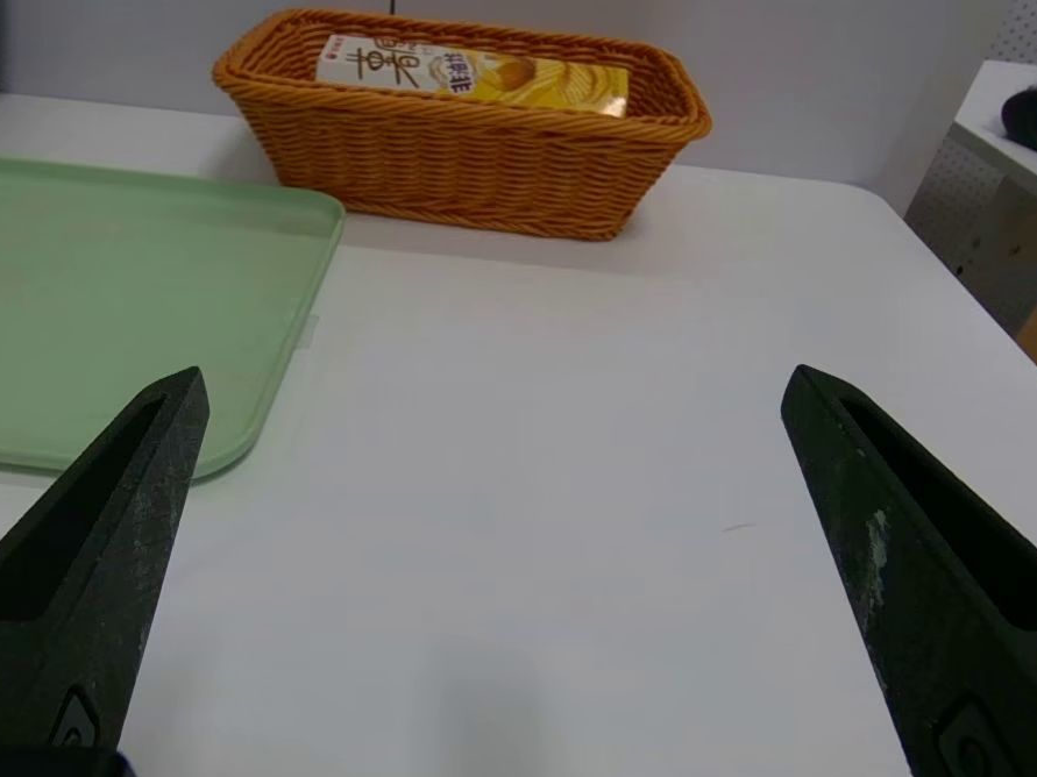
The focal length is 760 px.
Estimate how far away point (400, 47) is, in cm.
52.0
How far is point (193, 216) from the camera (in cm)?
46.9
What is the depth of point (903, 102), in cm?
57.6
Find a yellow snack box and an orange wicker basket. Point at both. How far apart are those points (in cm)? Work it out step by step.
Yellow snack box: at (367, 62), depth ≈ 50.4 cm
Orange wicker basket: at (418, 155), depth ≈ 45.4 cm
Gap across the image ≈ 8.8 cm
Depth gap = 50.4 − 45.4 = 5.0 cm
Distance = √(gap across the image² + depth gap²) = √(8.8² + 5.0²) = 10.1 cm
